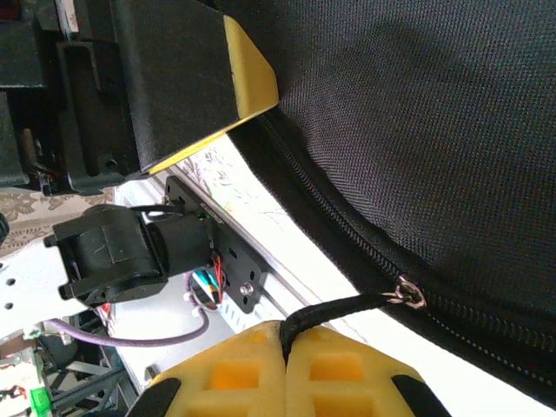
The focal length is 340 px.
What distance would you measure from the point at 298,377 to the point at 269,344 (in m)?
0.01

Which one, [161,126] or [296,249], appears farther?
[296,249]

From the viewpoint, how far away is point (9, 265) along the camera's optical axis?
0.876ft

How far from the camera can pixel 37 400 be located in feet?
8.86

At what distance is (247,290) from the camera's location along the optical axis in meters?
0.34

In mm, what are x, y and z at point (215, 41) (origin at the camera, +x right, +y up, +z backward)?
(-23, 58, -117)

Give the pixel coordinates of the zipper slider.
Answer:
[408, 294]

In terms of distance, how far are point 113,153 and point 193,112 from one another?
1.17 inches

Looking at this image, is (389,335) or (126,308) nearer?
(389,335)

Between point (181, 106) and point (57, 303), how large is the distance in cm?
23.9

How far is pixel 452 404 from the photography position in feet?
0.71

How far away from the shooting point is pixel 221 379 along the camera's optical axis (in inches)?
2.81

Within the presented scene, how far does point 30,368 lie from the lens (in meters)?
2.81

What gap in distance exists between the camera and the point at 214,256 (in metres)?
0.38

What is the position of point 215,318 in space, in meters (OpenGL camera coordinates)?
(-0.083, -0.139, -0.428)

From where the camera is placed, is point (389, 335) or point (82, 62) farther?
point (389, 335)

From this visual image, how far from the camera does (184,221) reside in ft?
1.19

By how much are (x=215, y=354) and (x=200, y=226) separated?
0.30 m

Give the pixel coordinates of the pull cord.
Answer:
(344, 306)
